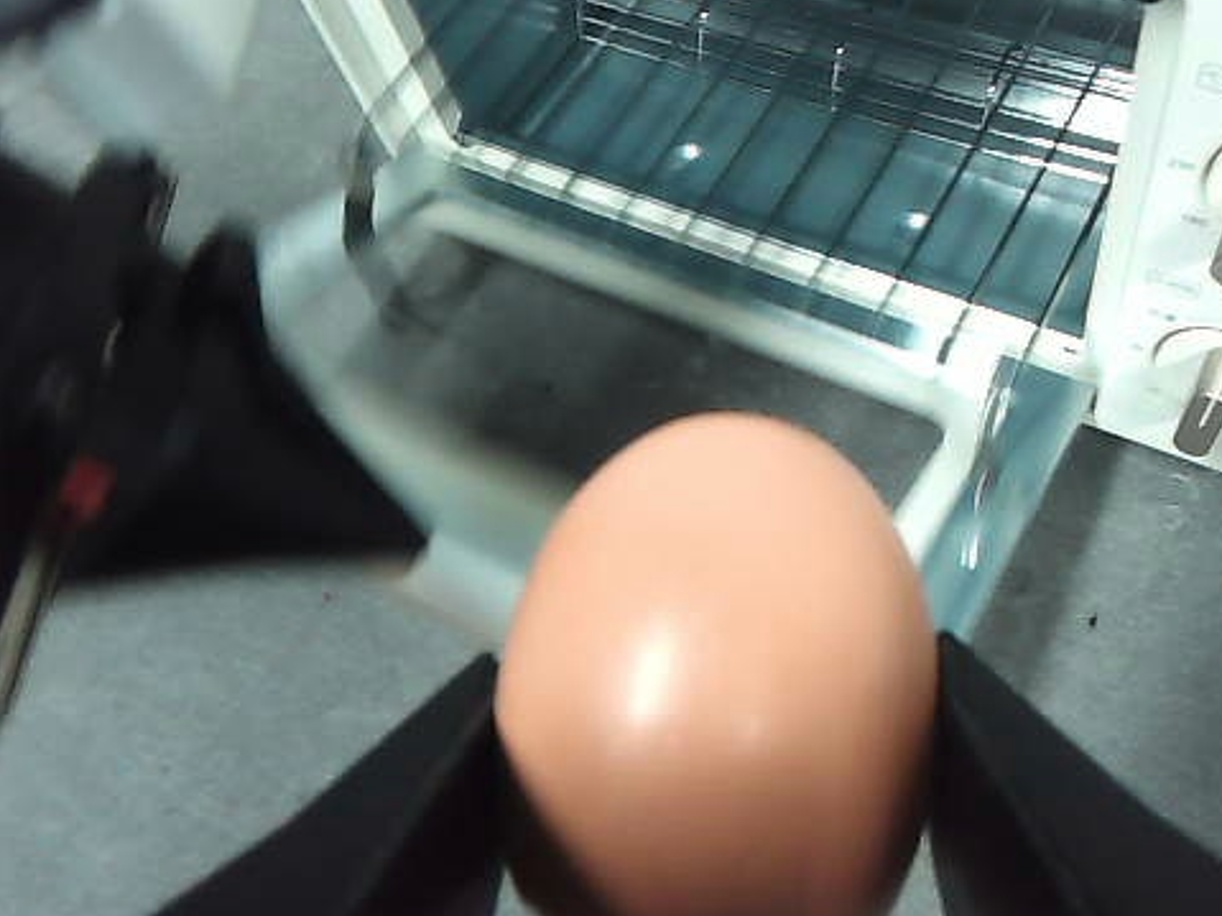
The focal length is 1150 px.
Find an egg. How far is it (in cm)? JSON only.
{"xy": [720, 677], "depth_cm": 9.3}
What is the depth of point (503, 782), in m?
0.102
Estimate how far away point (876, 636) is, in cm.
9.9
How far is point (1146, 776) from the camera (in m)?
0.342
